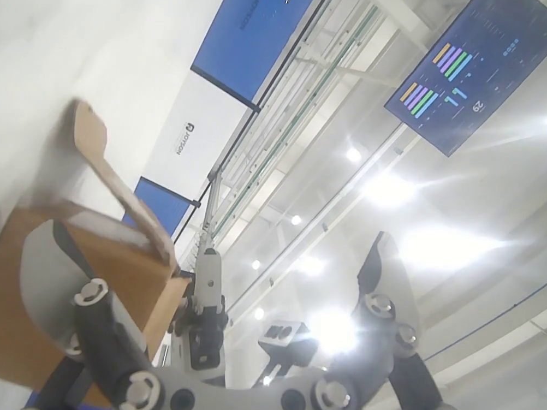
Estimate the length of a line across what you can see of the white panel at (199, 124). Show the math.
Real size ≈ 138.7 cm
Edge pixels: (166, 188), (219, 89)
Apparent size = sqrt((219 - 166)^2 + (188 - 89)^2) = 112 px
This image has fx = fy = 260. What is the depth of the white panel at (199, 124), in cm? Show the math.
Depth = focal length * real size / apparent size = 260 * 138.7 / 112 = 322.0 cm
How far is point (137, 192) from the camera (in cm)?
350.1
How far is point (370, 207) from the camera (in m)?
4.345
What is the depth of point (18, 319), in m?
0.117
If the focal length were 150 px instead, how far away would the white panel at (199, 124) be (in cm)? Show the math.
Depth = focal length * real size / apparent size = 150 * 138.7 / 112 = 185.8 cm
